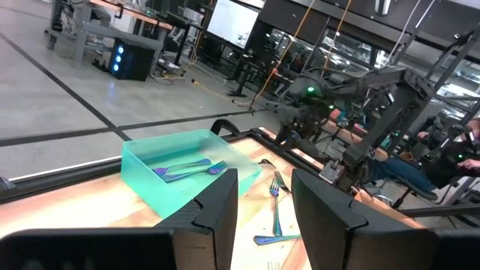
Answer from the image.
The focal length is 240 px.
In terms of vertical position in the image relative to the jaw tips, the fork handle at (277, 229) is further down.
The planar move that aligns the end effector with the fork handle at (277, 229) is 0.059 m right and 0.283 m down.
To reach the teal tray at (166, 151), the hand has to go left.
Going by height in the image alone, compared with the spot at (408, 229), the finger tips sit higher.
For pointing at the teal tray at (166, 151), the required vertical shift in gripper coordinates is down.
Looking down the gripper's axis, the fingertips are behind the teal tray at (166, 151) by 0.380 m.
